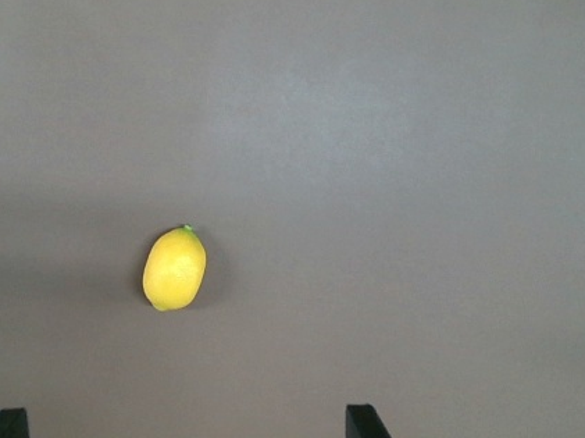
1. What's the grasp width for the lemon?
6.0 centimeters
